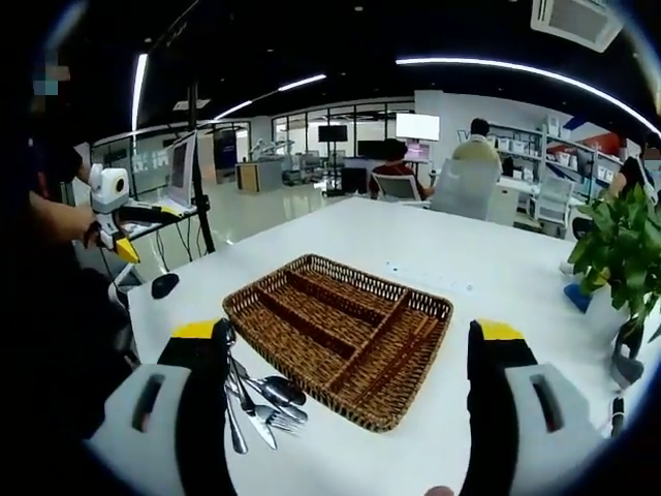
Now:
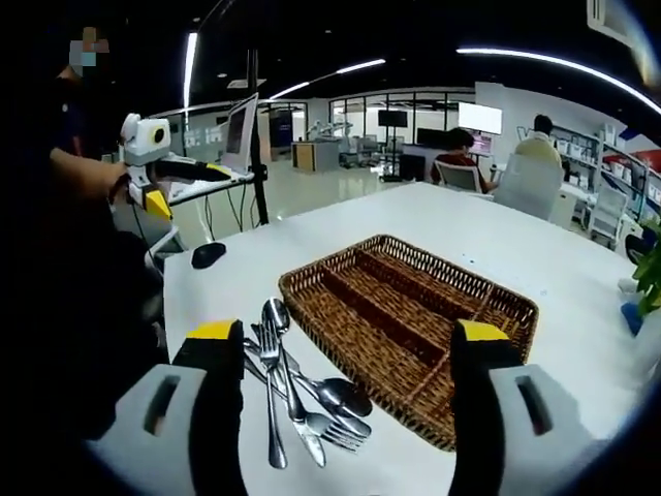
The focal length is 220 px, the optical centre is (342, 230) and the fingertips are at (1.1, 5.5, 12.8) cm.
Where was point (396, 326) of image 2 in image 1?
[317, 331]
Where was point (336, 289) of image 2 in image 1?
[270, 306]
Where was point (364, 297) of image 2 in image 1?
[291, 310]
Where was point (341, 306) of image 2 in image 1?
[275, 319]
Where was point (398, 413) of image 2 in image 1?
[325, 401]
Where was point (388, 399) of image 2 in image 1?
[317, 390]
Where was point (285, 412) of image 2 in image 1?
[239, 406]
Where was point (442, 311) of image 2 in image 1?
[361, 316]
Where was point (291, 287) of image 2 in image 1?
[234, 307]
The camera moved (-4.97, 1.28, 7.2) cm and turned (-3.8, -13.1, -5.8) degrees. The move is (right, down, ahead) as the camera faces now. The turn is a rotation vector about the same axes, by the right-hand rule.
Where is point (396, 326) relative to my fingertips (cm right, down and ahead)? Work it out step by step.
Same point in image 1: (317, 331)
Lens distortion: too large to triangulate
Depth ≈ 26.4 cm
Right of the camera ≈ 7.1 cm
Down from the camera ≈ 12.6 cm
Offset = (right, down, depth) - fingertips = (7.1, 12.6, 26.4) - (1.1, 5.5, 12.8) = (6.0, 7.1, 13.6) cm
Between the fingers? no
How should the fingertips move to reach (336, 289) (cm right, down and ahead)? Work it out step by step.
Same point in image 1: (270, 306)
Lens distortion: too large to triangulate
Depth ≈ 35.4 cm
Right of the camera ≈ -1.0 cm
Down from the camera ≈ 9.8 cm
Offset = (right, down, depth) - fingertips = (-1.0, 9.8, 35.4) - (1.1, 5.5, 12.8) = (-2.1, 4.3, 22.6) cm
Between the fingers? no
